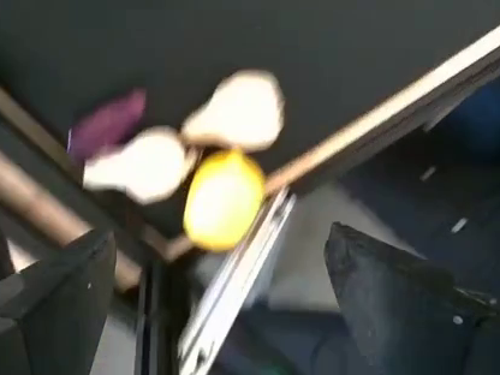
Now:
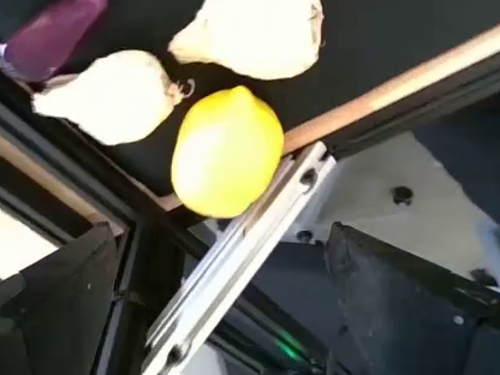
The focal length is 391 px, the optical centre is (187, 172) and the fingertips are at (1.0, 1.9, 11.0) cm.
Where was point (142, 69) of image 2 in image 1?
[168, 140]
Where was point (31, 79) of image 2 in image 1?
[88, 156]
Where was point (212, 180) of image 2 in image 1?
[216, 216]
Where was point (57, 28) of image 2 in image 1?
[109, 117]
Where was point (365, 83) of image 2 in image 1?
[309, 143]
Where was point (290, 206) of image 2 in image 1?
[266, 239]
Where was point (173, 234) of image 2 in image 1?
[180, 275]
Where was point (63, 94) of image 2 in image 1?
[110, 164]
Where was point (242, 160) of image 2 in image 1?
[239, 198]
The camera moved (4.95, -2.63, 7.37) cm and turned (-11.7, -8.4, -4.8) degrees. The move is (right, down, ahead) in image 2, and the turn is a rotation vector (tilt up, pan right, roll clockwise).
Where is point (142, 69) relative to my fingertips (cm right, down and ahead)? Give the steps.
Match in image 1: (168, 140)
Lens distortion: small
With the camera's turn undone = (168, 140) rotated by (11.7, 8.4, 4.8) degrees = (232, 58)
Parallax in x = 232 - 142 = 90 px
Pixels from centre = 232 - 187 = 45 px
Depth = (focal length * move right - pixels from centre * move ahead) / parallax = (391 * 4.95 - 45 * 7.37) / 90 = (1935.45 - 331.65) / 90 = 1603.8 / 90 = 17.8 cm
Right of the camera = (x - centre x) * depth / focal length = (142 - 187) * 17.8 / 391 = -2.0 cm
Down from the camera = (y - centre y) * depth / focal length = (69 - 172) * 17.8 / 391 = -4.7 cm
From the fingertips = (right, down, depth) - fingertips = (-2.0, -4.7, 17.8) - (1.0, 1.9, 11.0) = (-3.0, -6.6, 6.8) cm
Between the fingers? no
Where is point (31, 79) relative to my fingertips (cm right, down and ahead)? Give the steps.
Match in image 1: (88, 156)
Lens distortion: small
With the camera's turn undone = (88, 156) rotated by (11.7, 8.4, 4.8) degrees = (150, 70)
Parallax in x = 150 - 31 = 119 px
Pixels from centre = 150 - 187 = -37 px
Depth = (focal length * move right - pixels from centre * move ahead) / parallax = (391 * 4.95 - (-37) * 7.37) / 119 = (1935.45 - (-272.69)) / 119 = 2208.14 / 119 = 18.6 cm
Right of the camera = (x - centre x) * depth / focal length = (31 - 187) * 18.6 / 391 = -7.4 cm
Down from the camera = (y - centre y) * depth / focal length = (79 - 172) * 18.6 / 391 = -4.4 cm
From the fingertips = (right, down, depth) - fingertips = (-7.4, -4.4, 18.6) - (1.0, 1.9, 11.0) = (-8.4, -6.3, 7.6) cm
Between the fingers? no
